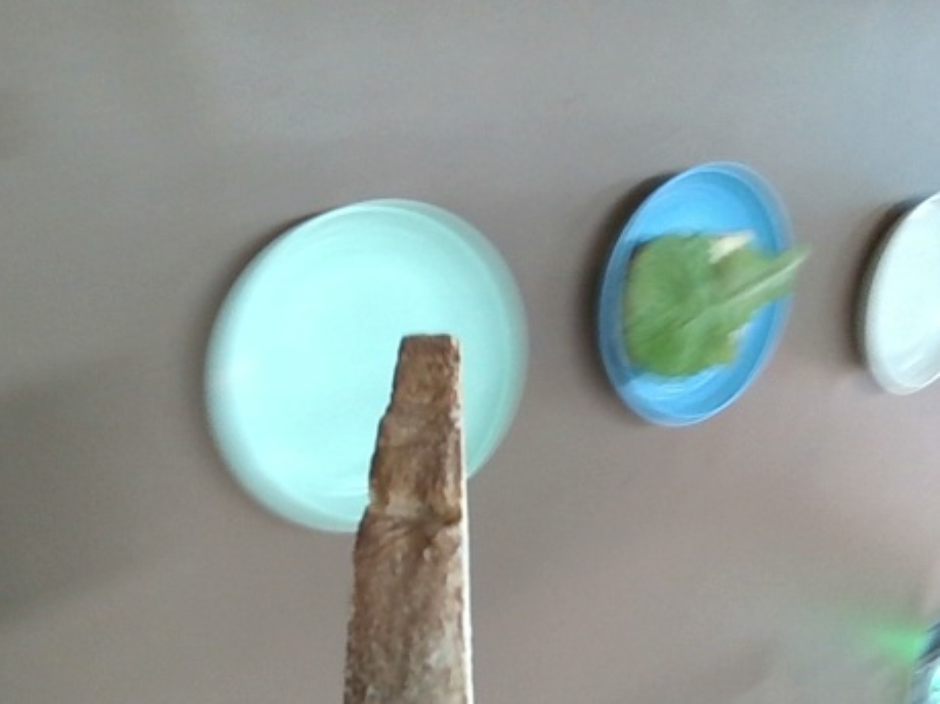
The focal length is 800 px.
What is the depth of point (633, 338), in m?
0.580
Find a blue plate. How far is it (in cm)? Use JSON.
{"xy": [723, 197], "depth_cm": 61.6}
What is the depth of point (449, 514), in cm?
13.3
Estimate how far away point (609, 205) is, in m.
0.575
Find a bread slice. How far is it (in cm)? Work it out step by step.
Position in the image: (410, 623)
Edges: (349, 637), (469, 637)
Size in the image = 469 - 349 = 120 px
True size ≈ 2.0 cm
Depth = focal length * true size / size in the image = 800 * 2.0 / 120 = 13.3 cm
